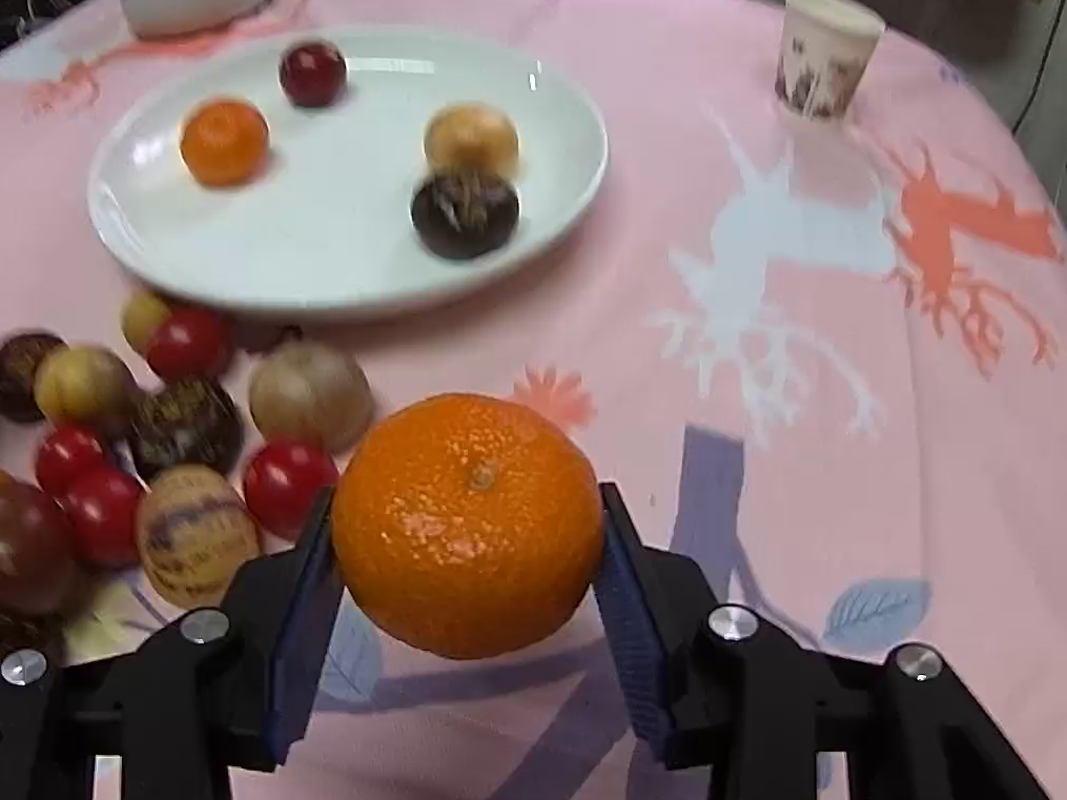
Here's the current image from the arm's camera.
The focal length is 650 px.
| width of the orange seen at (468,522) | 4.6 cm. |
